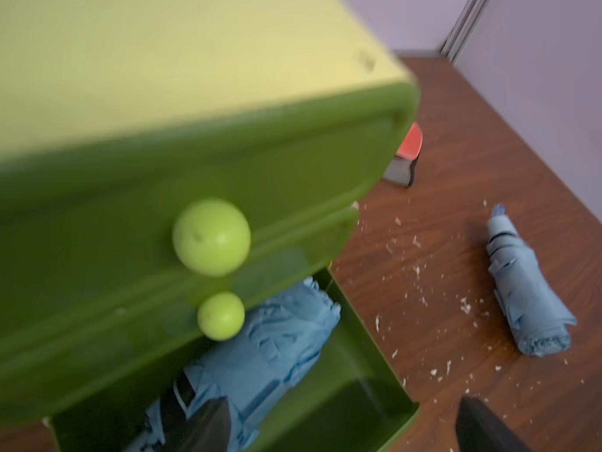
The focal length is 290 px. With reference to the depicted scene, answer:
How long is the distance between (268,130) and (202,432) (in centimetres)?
7.9

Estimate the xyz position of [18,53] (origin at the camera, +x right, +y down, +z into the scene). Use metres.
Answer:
(-0.063, -0.037, 0.078)

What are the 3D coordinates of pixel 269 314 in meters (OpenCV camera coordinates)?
(-0.020, 0.058, 0.208)

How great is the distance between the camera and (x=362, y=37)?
0.381 ft

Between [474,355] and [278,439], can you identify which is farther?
[474,355]

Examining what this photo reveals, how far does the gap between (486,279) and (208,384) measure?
1.092 feet

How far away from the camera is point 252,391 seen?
0.595 ft

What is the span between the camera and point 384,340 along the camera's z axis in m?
0.282

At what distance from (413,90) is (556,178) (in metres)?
0.588

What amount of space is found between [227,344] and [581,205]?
2.083ft

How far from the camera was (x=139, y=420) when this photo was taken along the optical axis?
8.55 inches

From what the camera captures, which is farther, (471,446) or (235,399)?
(235,399)

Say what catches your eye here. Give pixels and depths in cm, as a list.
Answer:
- folded blue umbrella [272,353]: 19.4 cm

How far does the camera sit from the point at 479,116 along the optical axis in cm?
56.1

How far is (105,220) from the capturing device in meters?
0.085

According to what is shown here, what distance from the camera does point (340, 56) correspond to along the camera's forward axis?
0.348 ft

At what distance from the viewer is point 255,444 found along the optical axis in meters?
0.219

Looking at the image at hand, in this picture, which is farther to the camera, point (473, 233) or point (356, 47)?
point (473, 233)
